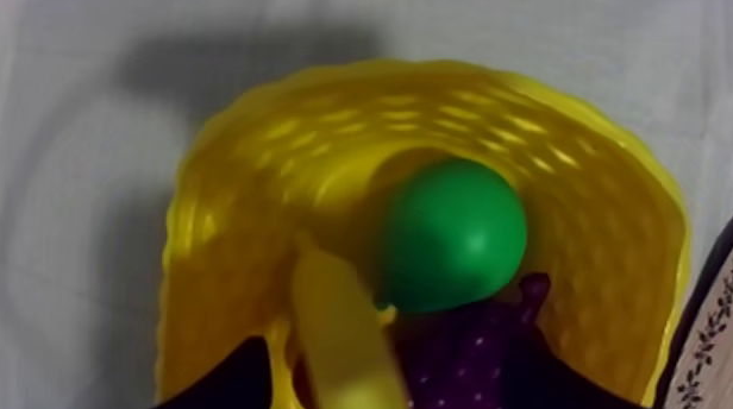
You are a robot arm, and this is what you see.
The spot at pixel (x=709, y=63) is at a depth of 240 mm.
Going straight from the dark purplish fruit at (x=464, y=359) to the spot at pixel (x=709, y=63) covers 257 mm.
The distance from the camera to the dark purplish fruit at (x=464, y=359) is 206 mm.
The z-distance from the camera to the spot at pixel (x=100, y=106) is 270 mm.
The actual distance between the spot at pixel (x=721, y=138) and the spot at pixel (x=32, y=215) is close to 496 mm.
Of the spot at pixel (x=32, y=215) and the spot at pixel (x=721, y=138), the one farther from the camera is the spot at pixel (x=32, y=215).
